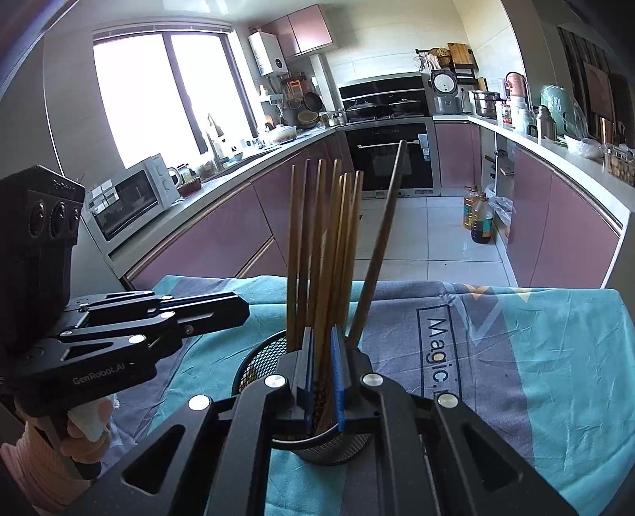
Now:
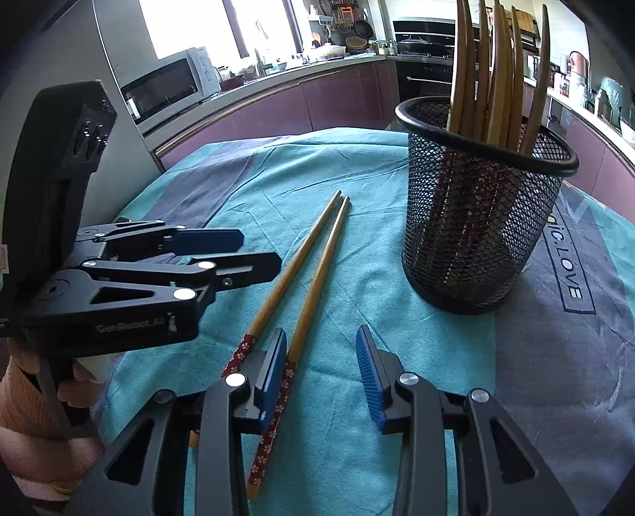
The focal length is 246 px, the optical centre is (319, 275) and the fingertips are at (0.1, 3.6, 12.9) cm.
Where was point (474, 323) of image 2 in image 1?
[328, 473]
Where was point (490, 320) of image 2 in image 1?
[342, 470]
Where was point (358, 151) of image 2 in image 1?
[270, 316]
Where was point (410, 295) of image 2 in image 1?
[289, 453]
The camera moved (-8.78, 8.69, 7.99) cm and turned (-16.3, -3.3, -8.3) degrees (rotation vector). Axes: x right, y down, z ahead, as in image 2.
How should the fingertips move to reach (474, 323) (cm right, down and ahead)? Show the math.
Same point in image 1: (328, 473)
Lens distortion: too large to triangulate
Depth: about 11.5 cm
Right of the camera: about 8.6 cm
Down from the camera: about 2.7 cm
Offset = (right, down, depth) - fingertips = (8.6, 2.7, 11.5) - (0.1, 3.6, 12.9) = (8.5, -0.9, -1.4) cm
Between the fingers? no
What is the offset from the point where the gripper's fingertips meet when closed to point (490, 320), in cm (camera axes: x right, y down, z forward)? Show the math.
Same point in image 1: (342, 470)
Lens distortion: too large to triangulate
Depth: about 11.3 cm
Right of the camera: about 9.7 cm
Down from the camera: about 2.5 cm
Offset = (right, down, depth) - fingertips = (9.7, 2.5, 11.3) - (0.1, 3.6, 12.9) = (9.6, -1.1, -1.6) cm
Between the fingers? no
